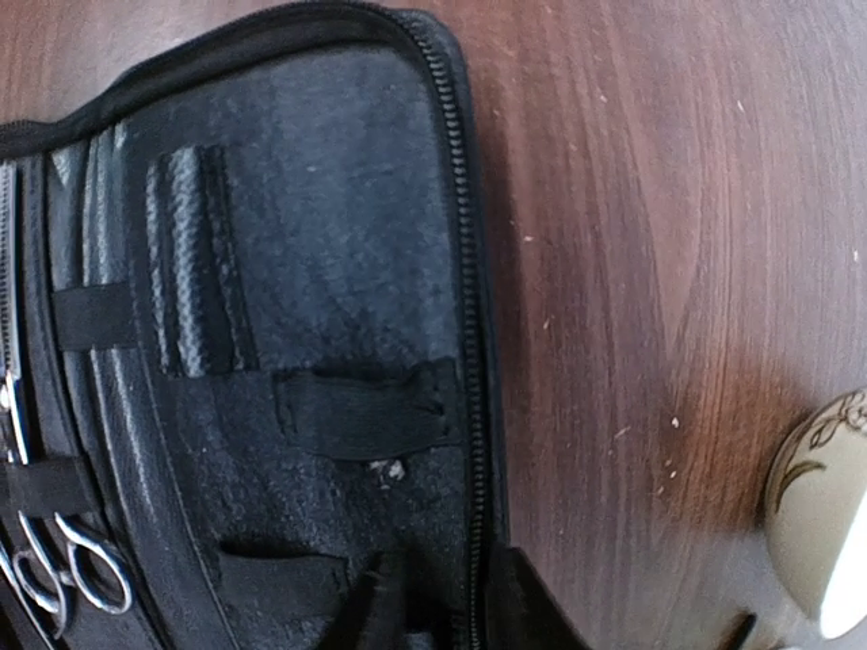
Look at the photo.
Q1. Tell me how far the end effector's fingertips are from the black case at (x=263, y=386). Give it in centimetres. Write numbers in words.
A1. six centimetres

